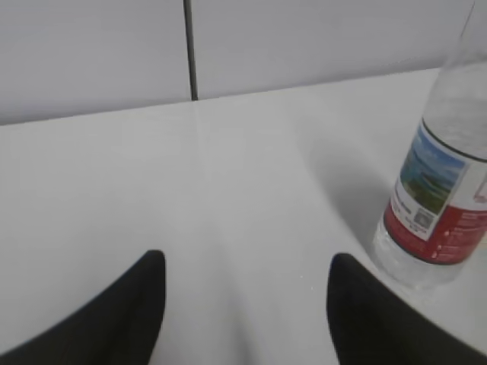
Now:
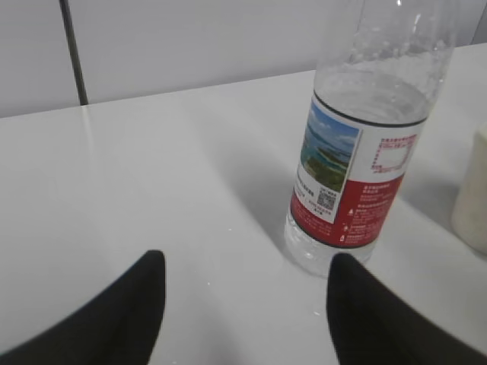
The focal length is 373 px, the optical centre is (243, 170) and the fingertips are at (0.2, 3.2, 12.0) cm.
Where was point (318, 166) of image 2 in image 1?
[419, 189]
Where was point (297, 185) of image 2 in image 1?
[393, 200]
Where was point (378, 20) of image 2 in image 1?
out of view
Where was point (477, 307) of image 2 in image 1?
out of view
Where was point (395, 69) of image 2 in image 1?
out of view
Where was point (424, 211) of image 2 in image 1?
out of view
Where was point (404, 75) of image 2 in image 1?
out of view
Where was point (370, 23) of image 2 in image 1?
out of view
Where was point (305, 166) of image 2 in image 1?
[405, 186]
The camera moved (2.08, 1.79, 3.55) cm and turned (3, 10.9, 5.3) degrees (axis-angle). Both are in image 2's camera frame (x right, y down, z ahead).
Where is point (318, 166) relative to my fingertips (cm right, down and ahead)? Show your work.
Match in image 1: (419, 189)
Lens distortion: small
Corrected for the turn = (419, 189) rotated by (-3, -10.9, -5.3) degrees = (341, 195)
Shift in y = 195 - 166 = 29 px
Pixels from centre = 195 - 170 = 25 px
Depth = (focal length · move down - pixels from centre · move ahead) / shift = (373 · 1.79 - 25 · 3.55) / 29 = (667.67 - 88.75) / 29 = 578.92 / 29 = 20.0 cm
Right of the camera = (x - centre x) · depth / focal length = (318 - 243) · 20.0 / 373 = 4.0 cm
Down from the camera = (y - centre y) · depth / focal length = (166 - 170) · 20.0 / 373 = -0.2 cm
Offset = (right, down, depth) - fingertips = (4.0, -0.2, 20.0) - (0.2, 3.2, 12.0) = (3.8, -3.4, 8.0) cm
Between the fingers? no
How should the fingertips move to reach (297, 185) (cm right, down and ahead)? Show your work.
Match in image 1: (393, 200)
Lens distortion: small
Corrected for the turn = (393, 200) rotated by (-3, -10.9, -5.3) degrees = (319, 207)
Shift in x = 319 - 297 = 22 px
Pixels from centre = 319 - 243 = 76 px
Depth = (focal length · move right - pixels from centre · move ahead) / shift = (373 · 2.08 - 76 · 3.55) / 22 = (775.84 - 269.8) / 22 = 506.04 / 22 = 23.0 cm
Right of the camera = (x - centre x) · depth / focal length = (297 - 243) · 23.0 / 373 = 3.3 cm
Down from the camera = (y - centre y) · depth / focal length = (185 - 170) · 23.0 / 373 = 0.9 cm
Offset = (right, down, depth) - fingertips = (3.3, 0.9, 23.0) - (0.2, 3.2, 12.0) = (3.1, -2.3, 11.0) cm
Between the fingers? no
